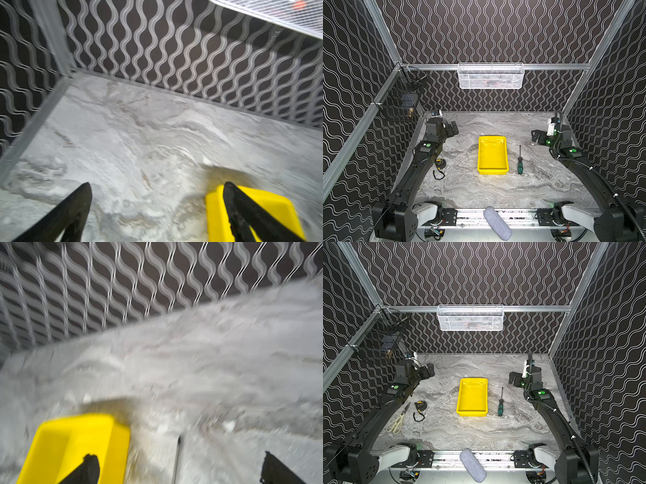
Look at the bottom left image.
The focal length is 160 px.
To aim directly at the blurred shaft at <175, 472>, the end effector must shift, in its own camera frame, down.
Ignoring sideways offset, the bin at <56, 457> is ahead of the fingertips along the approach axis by 17.4 centimeters.
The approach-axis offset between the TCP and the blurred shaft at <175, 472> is 12.1 centimeters.
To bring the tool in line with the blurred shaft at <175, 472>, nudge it left.
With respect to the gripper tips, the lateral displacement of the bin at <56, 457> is 26.3 centimeters to the left.
